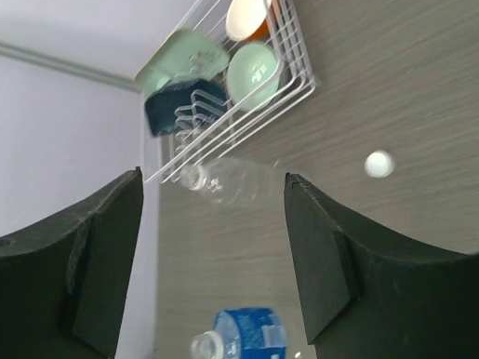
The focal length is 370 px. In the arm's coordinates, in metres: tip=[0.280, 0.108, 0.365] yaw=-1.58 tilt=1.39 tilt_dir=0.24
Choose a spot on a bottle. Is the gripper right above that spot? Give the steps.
Bottle: pixel (248, 332)
Spot straight below the gripper: right of the picture
Gap right in the picture ≈ -0.209 m
Gap up in the picture ≈ -0.085 m
Picture right, in the arm's axes = (cos(yaw), sin(yaw)) = (cos(-1.58), sin(-1.58)) = (-0.009, -1.000)
Picture up, in the arm's axes = (-sin(yaw), cos(yaw)) = (1.000, -0.009)
Move = gap right * picture right + gap up * picture up = -0.209 * (-0.009, -1.000) + (-0.085) * (1.000, -0.009) = (-0.083, 0.210) m
New position = tip + move = (0.280, 0.108) + (-0.083, 0.210) = (0.197, 0.318) m
Length of the move = sqrt((-0.083)^2 + 0.210^2) = 0.226 m
Lined up (within 0.02 m)? 0.226 >= 0.02, so no
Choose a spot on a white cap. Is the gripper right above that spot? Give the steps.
White cap: pixel (380, 164)
Spot straight below the gripper: right of the picture
Gap right in the picture ≈ -0.111 m
Gap up in the picture ≈ 0.101 m
Picture right, in the arm's axes = (cos(yaw), sin(yaw)) = (cos(-1.58), sin(-1.58)) = (-0.009, -1.000)
Picture up, in the arm's axes = (-sin(yaw), cos(yaw)) = (1.000, -0.009)
Move = gap right * picture right + gap up * picture up = -0.111 * (-0.009, -1.000) + 0.101 * (1.000, -0.009) = (0.102, 0.110) m
New position = tip + move = (0.280, 0.108) + (0.102, 0.110) = (0.382, 0.218) m
Length of the move = sqrt(0.102^2 + 0.110^2) = 0.150 m
Lined up (within 0.02 m)? 0.150 >= 0.02, so no
